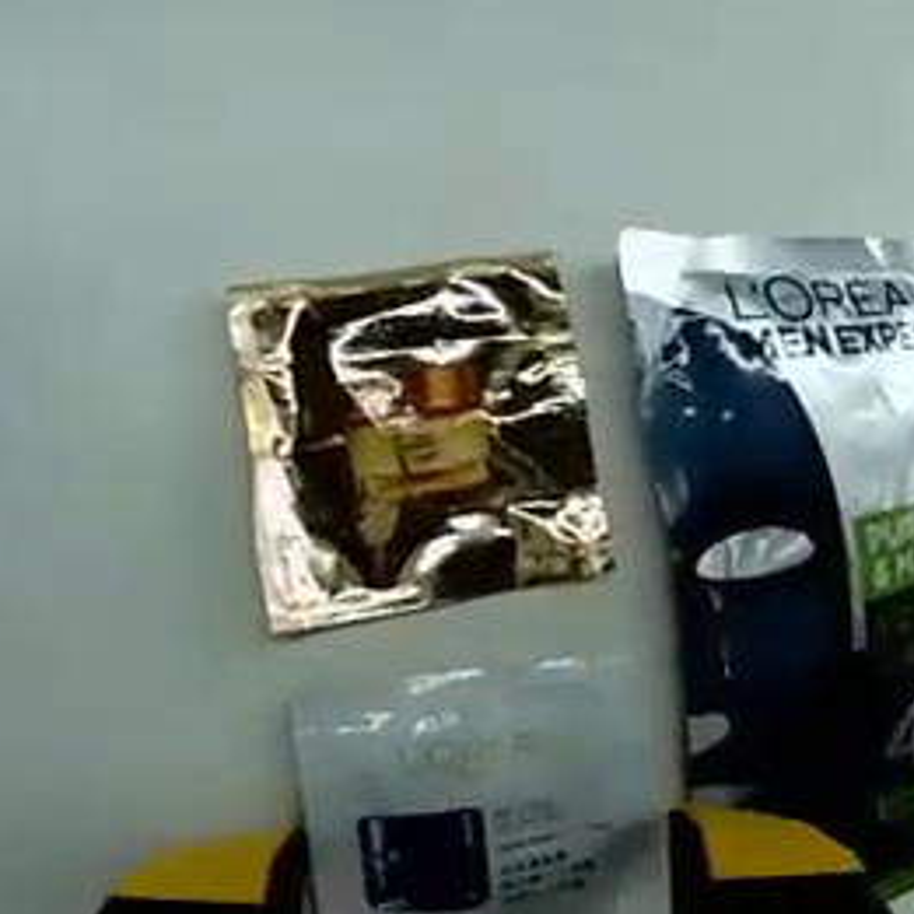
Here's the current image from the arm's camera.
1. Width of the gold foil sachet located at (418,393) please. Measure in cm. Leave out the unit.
6.2
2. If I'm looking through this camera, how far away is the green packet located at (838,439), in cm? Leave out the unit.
14.1
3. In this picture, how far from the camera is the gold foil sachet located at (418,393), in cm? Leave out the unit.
13.4
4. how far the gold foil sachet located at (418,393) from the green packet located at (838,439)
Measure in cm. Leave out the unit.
8.8
